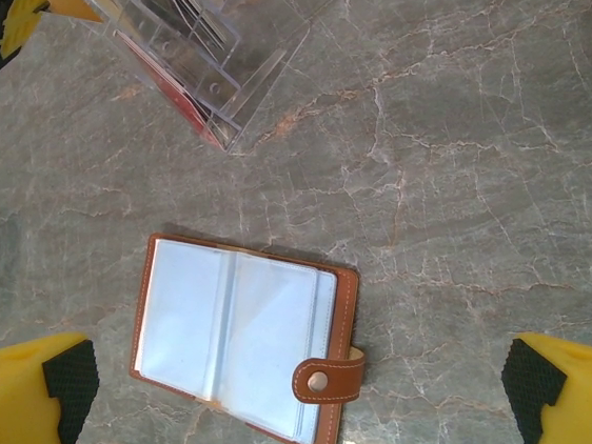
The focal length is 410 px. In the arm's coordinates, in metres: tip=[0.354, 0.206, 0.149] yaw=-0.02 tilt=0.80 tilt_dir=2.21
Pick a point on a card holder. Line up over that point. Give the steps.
Card holder: pixel (236, 339)
Going straight down, the gripper lands at: (439, 301)
Offset right in the picture ≈ -0.119 m
Offset up in the picture ≈ -0.028 m
Picture right, in the arm's axes = (cos(yaw), sin(yaw)) = (cos(-0.02), sin(-0.02)) = (1.000, -0.020)
Picture up, in the arm's axes = (-sin(yaw), cos(yaw)) = (0.020, 1.000)
Move = offset right × picture right + offset up × picture up = -0.119 × (1.000, -0.020) + (-0.028) × (0.020, 1.000) = (-0.120, -0.026) m
Goal = tip + move = (0.354, 0.206) + (-0.120, -0.026) = (0.234, 0.180) m
Distance to move = √((-0.120)² + (-0.026)²) = 0.123 m
Lined up before the move (within 0.02 m)? 0.123 ≥ 0.02, so no
